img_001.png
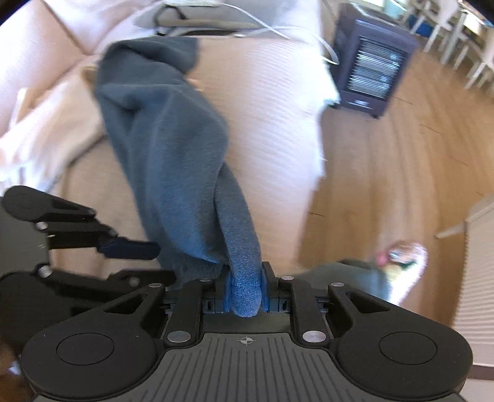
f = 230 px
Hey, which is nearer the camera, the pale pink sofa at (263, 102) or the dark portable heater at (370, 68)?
the pale pink sofa
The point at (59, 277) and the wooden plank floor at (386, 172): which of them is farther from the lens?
the wooden plank floor at (386, 172)
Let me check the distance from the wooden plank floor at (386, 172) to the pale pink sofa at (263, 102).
64.6 cm
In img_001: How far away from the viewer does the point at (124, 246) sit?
18.1 cm
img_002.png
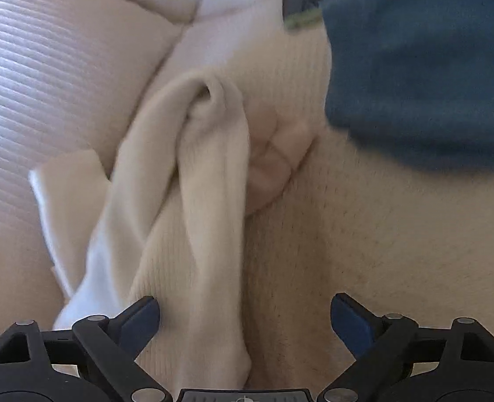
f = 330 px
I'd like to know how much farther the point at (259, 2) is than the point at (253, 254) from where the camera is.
12.2 cm
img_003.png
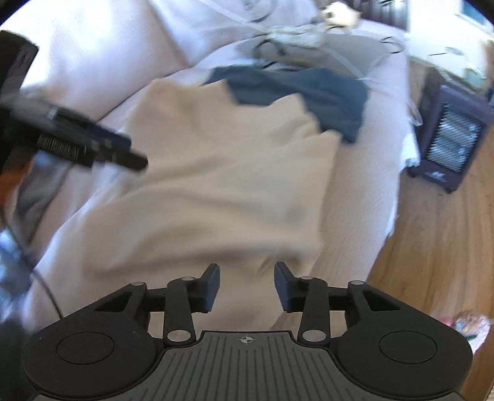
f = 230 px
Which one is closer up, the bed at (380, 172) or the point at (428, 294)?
the bed at (380, 172)
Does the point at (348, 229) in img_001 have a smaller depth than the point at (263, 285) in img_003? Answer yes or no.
no
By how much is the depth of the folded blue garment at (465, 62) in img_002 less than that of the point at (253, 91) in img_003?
21.7 cm
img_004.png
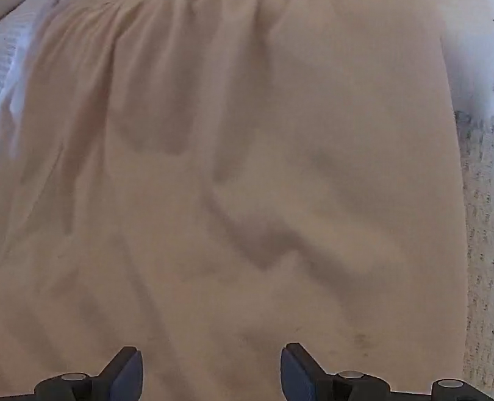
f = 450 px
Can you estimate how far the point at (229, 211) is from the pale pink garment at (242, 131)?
3.8 cm
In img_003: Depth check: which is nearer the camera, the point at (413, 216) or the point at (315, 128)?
the point at (315, 128)
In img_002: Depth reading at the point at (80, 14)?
32.2 cm
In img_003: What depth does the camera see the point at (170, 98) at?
28.6 cm
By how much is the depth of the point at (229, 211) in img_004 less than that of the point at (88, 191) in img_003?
12.5 cm
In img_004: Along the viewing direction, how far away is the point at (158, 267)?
21.2 cm
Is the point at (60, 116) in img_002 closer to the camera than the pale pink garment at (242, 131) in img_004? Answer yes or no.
no
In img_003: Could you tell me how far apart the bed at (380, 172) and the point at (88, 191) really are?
46.0 cm
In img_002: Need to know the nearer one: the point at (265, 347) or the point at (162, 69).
the point at (265, 347)
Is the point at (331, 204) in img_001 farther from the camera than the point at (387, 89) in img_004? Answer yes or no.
yes
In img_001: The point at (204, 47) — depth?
35.4 cm
